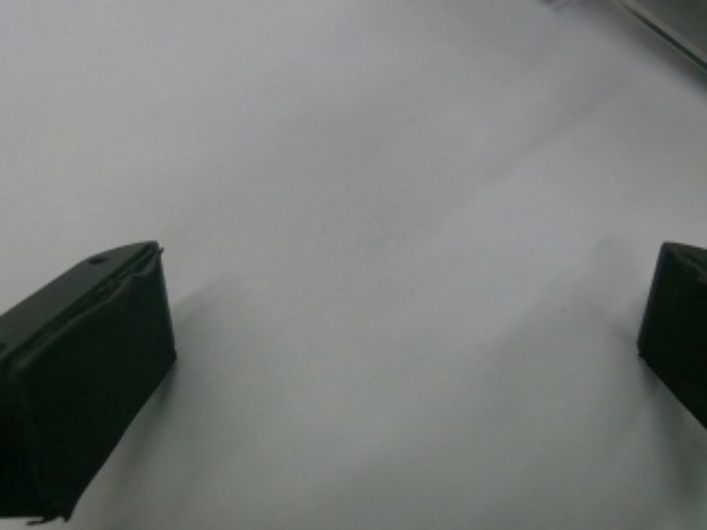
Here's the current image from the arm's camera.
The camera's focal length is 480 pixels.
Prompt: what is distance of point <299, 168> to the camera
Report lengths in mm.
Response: 116 millimetres

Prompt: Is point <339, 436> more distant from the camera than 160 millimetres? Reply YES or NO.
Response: NO

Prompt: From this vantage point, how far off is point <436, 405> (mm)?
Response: 93 millimetres

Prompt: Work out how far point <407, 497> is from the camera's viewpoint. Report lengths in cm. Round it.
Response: 9 centimetres

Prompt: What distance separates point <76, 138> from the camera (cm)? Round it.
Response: 12 centimetres

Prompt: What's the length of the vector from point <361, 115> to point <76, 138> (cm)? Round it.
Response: 7 centimetres

